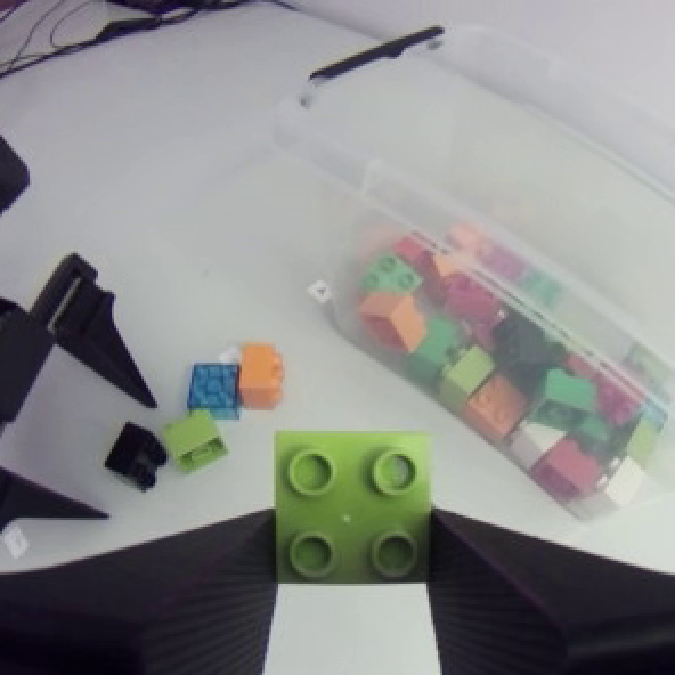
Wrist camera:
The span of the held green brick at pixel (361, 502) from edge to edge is 3.0 centimetres.
